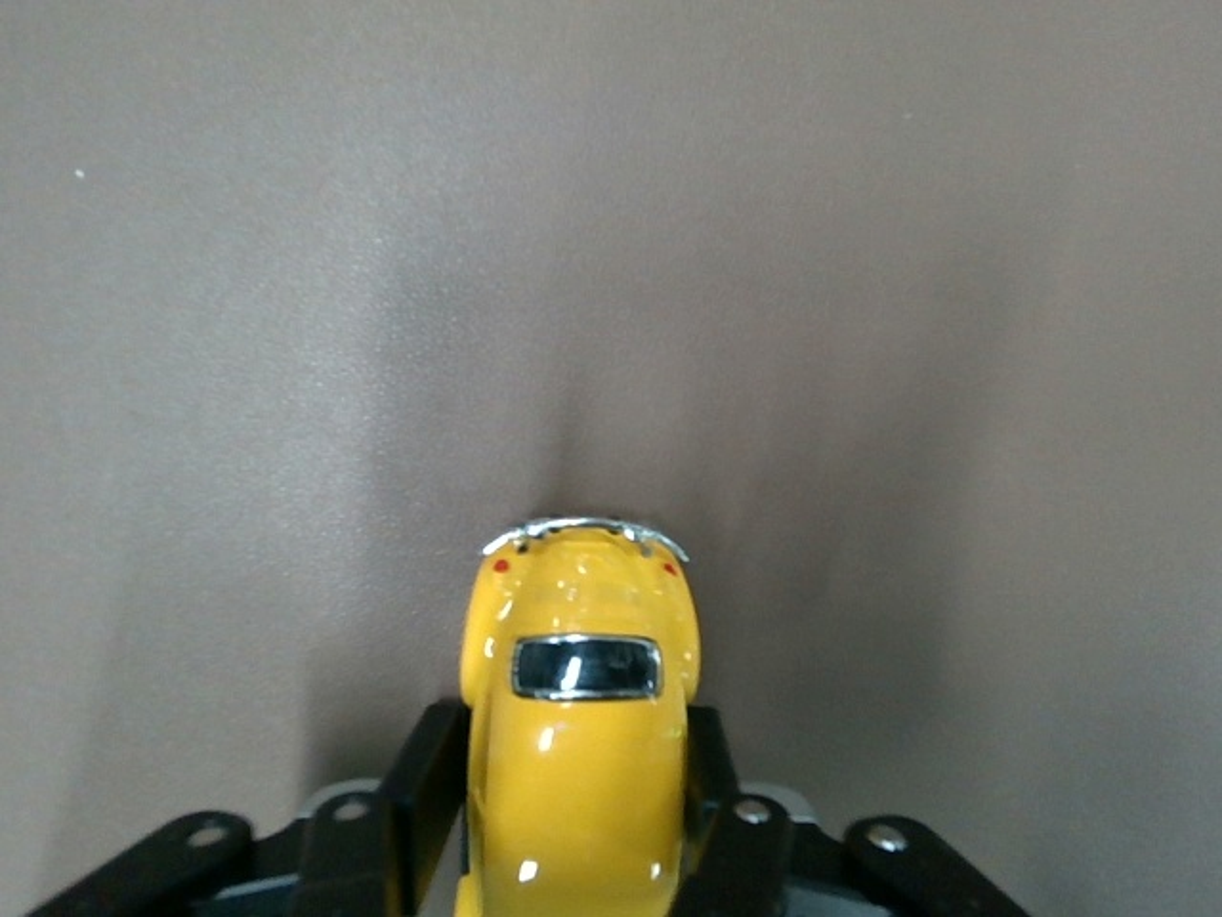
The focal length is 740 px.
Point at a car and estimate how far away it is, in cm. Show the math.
Location: (579, 677)
Opposite edges: (473, 716), (686, 720)
Size in pixels = √((686 − 473)² + (720 − 716)²) = 213 px
True size ≈ 3.8 cm
Distance = focal length × true size ÷ size in pixels = 740 × 3.8 ÷ 213 = 13.2 cm
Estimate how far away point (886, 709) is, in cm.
16.8
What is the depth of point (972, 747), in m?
0.171
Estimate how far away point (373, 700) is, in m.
0.155
